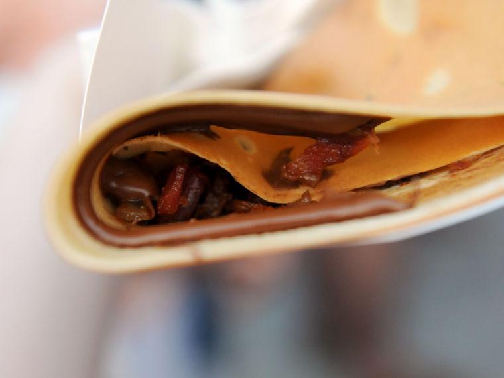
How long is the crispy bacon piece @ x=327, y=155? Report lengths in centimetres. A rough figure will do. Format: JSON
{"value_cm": 2}
